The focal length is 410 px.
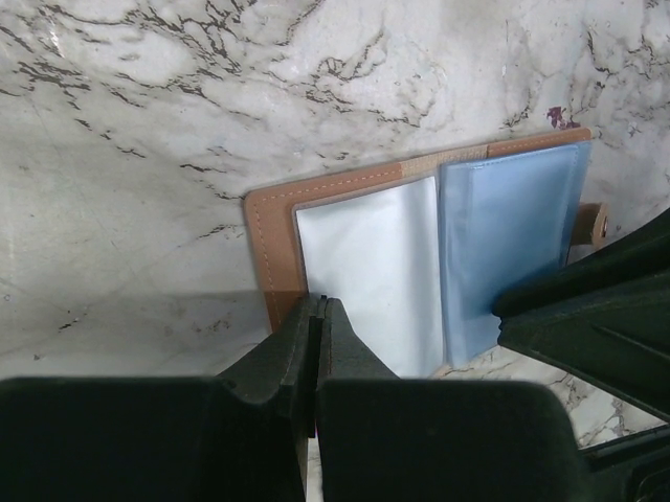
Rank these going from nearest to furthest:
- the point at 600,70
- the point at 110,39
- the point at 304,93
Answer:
the point at 110,39, the point at 304,93, the point at 600,70

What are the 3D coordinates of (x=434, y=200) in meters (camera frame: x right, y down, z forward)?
(0.039, -0.023, 0.166)

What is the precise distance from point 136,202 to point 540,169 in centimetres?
16.1

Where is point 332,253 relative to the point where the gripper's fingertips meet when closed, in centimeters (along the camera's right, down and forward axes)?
(0.4, -2.0, 0.3)

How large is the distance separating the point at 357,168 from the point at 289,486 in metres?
0.108

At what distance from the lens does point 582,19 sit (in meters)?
0.177

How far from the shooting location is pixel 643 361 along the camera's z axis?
16.0cm

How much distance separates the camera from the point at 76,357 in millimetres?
127

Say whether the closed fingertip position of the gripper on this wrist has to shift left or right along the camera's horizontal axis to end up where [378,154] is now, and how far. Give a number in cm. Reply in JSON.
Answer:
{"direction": "right", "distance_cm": 2.2}

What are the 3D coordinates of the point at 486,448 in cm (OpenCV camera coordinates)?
(1.1, 1.4, 3.1)

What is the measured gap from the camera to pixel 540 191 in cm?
18.3

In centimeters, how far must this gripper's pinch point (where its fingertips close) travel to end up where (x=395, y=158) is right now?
6.3

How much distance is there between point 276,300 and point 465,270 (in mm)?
83

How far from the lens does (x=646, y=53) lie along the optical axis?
0.662 ft

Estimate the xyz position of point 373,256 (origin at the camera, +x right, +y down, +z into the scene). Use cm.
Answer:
(1.3, 0.0, 16.0)

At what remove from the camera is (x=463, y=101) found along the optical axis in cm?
16.2

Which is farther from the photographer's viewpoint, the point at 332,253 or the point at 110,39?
the point at 332,253

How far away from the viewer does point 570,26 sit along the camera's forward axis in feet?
0.575

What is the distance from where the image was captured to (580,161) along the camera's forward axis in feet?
0.632

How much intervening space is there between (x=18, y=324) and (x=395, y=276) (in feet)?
0.415

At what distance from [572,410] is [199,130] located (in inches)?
11.29

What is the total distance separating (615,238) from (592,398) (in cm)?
11.8

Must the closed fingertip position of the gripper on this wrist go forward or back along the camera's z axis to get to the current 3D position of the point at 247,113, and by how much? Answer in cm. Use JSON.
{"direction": "back", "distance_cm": 2.1}

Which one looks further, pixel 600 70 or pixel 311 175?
pixel 600 70

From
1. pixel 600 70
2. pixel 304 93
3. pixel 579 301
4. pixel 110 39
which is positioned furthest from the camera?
pixel 600 70

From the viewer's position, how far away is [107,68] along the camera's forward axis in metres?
0.109
